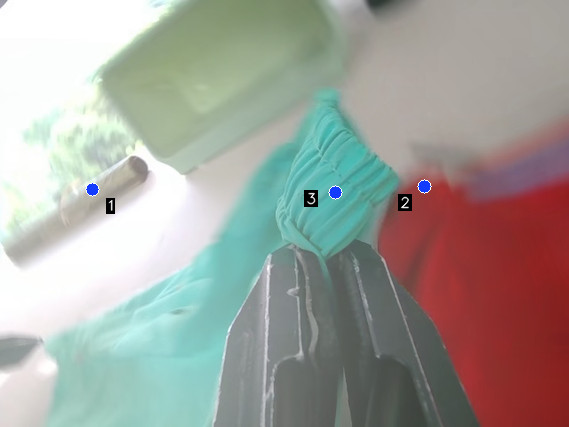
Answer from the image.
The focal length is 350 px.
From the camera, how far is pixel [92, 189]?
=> 60.3 centimetres
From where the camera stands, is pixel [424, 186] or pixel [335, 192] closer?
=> pixel [335, 192]
